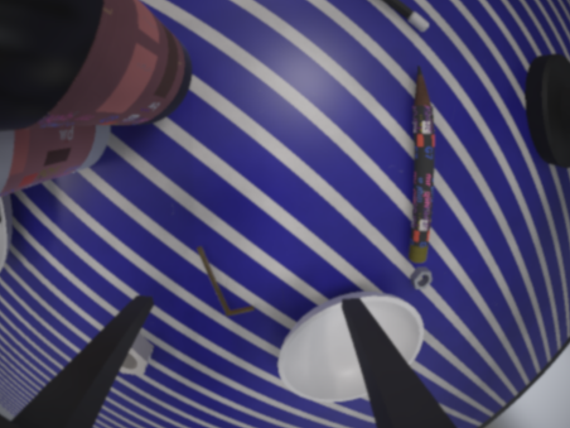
hand move to the nut at [141, 355]: 8 centimetres left; 8 centimetres down; 4 centimetres forward.
finger-to-hex key gap: 6 centimetres.
the marker at [421, 172] forward distance from tips along the tool axis: 5 centimetres.
